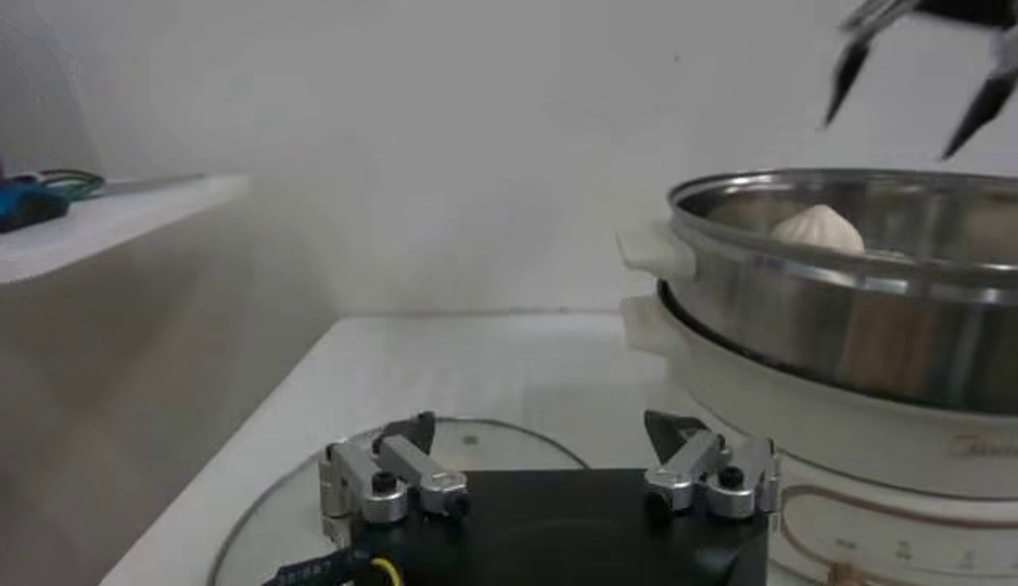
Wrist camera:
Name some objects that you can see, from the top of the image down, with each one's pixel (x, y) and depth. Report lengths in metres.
blue black object: [27, 199]; 0.397 m
white shelf: [129, 210]; 0.449 m
white electric cooker: [896, 492]; 0.276 m

